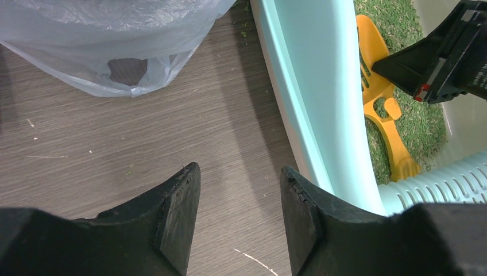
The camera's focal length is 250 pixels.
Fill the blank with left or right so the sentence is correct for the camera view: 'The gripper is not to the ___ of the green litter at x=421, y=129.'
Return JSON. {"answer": "right"}
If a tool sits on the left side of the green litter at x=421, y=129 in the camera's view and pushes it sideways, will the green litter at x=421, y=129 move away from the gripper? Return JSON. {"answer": "yes"}
